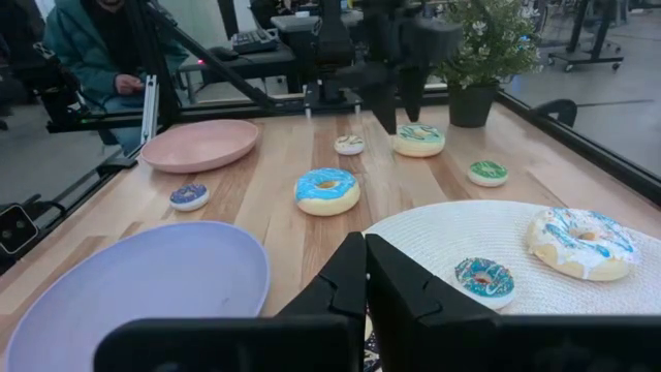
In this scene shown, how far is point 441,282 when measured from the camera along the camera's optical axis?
0.07 meters

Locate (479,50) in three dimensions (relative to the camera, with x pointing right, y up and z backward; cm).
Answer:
(22.7, 21.6, -51.7)

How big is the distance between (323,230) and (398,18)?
262mm

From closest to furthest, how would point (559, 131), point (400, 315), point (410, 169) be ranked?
1. point (400, 315)
2. point (410, 169)
3. point (559, 131)

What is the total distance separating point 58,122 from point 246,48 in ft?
1.79

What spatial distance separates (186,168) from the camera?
524 mm

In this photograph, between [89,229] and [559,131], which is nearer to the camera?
[89,229]

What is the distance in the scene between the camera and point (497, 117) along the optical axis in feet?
2.14

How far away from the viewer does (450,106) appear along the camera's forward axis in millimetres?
624

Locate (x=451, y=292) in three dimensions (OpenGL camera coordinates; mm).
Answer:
(24, -20, -67)

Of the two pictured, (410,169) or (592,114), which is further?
(592,114)

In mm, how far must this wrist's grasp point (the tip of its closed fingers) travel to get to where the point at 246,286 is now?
229

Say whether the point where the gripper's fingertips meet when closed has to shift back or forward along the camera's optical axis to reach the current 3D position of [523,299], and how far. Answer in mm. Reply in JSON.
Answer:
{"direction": "forward", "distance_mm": 172}

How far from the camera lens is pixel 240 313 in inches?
11.05

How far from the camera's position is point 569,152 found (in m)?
0.51

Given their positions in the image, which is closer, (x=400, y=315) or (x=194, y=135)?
(x=400, y=315)

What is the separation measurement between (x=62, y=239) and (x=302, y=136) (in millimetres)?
387

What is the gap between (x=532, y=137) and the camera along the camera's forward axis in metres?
0.56

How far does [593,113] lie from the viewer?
2856 millimetres

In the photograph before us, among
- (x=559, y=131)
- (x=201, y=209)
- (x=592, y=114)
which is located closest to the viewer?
(x=201, y=209)

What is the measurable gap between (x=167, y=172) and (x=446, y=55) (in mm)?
446

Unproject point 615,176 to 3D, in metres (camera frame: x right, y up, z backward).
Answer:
(0.365, 0.019, -0.432)

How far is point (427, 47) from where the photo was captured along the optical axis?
0.39 metres

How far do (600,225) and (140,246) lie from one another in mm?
455

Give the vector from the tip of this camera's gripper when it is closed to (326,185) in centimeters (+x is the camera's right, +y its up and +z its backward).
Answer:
(-1.7, 2.5, -31.7)

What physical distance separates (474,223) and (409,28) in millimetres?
238

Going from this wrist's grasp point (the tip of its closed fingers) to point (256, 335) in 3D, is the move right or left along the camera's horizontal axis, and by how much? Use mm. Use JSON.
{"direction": "left", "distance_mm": 19}
